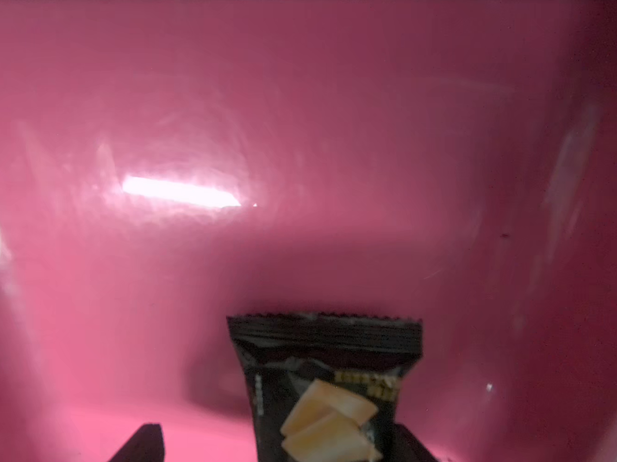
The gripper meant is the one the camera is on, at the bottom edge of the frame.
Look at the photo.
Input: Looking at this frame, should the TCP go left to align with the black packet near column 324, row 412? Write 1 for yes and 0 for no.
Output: 0
